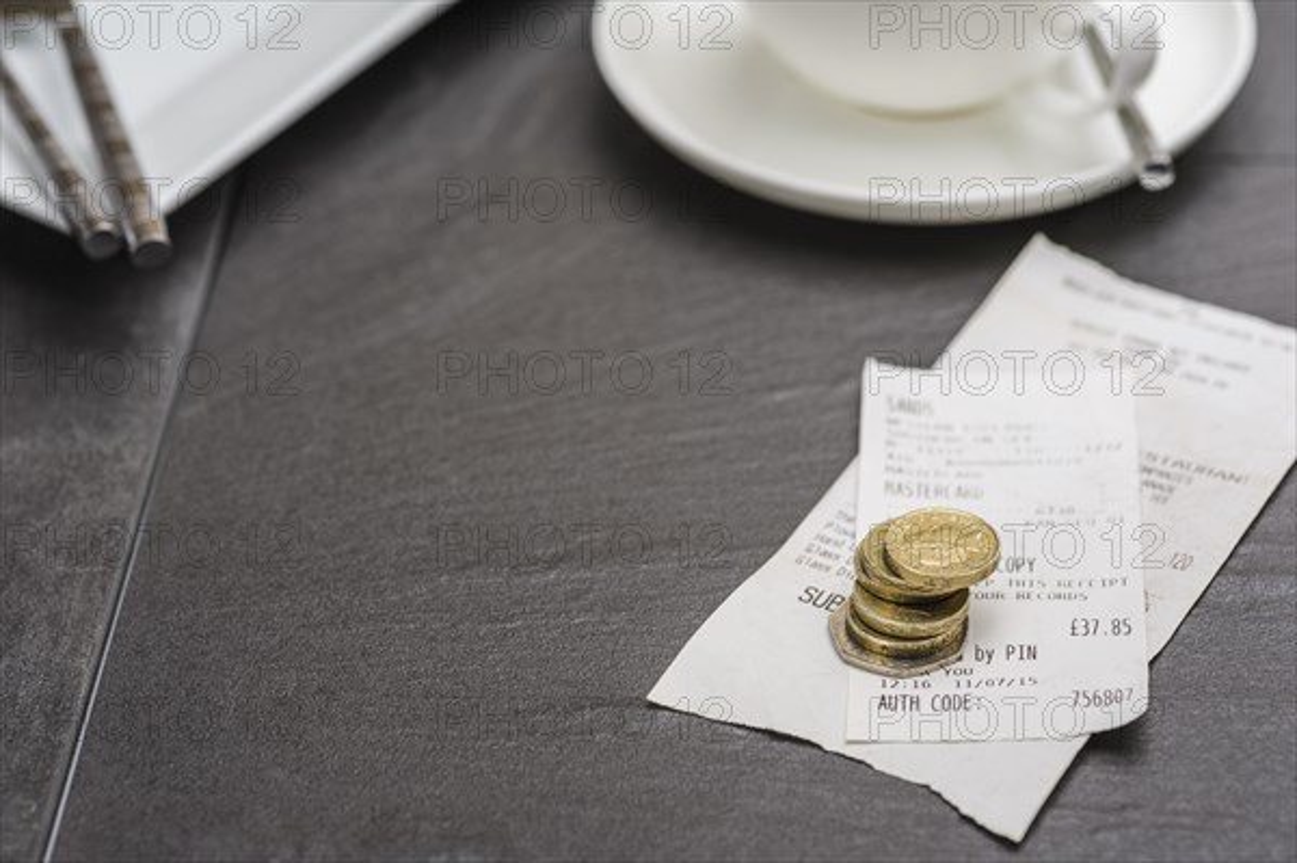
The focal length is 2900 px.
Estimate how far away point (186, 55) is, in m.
0.74
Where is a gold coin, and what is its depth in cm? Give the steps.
Location: (887, 660)
Edge pixels: (833, 641), (958, 660)
Apparent size = √((958 − 833)² + (660 − 641)²) = 126 px
Real size ≈ 2.5 cm
Depth = focal length × real size / apparent size = 2900 × 2.5 / 126 = 57.5 cm
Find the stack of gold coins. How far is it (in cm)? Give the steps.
Location: (913, 591)
Edge pixels: (861, 667), (969, 513)
Apparent size = √((969 − 861)² + (667 − 513)²) = 188 px
Real size ≈ 3.6 cm
Depth = focal length × real size / apparent size = 2900 × 3.6 / 188 = 55.5 cm
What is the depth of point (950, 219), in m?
0.67
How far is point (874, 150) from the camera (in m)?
0.70
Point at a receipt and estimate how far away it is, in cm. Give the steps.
Location: (1047, 548)
Edge pixels: (991, 357), (1034, 738)
Apparent size = √((1034 − 991)² + (738 − 357)²) = 383 px
Real size ≈ 7.8 cm
Depth = focal length × real size / apparent size = 2900 × 7.8 / 383 = 59.1 cm
